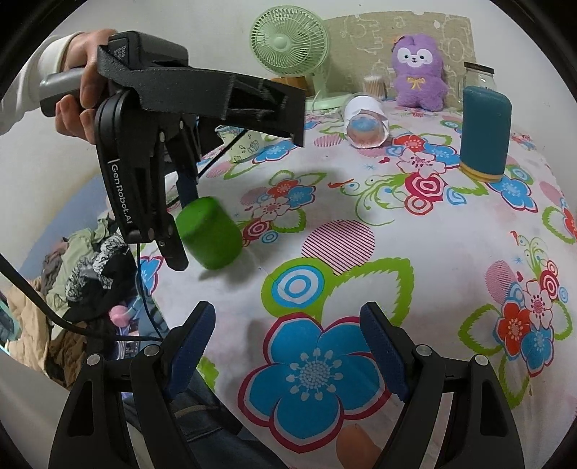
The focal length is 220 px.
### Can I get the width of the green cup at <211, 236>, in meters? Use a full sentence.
To grasp the green cup at <211, 236>, the gripper must open about 0.04 m.

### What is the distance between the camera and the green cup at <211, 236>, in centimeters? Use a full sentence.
Looking through the camera, the green cup at <211, 236> is about 17 cm away.

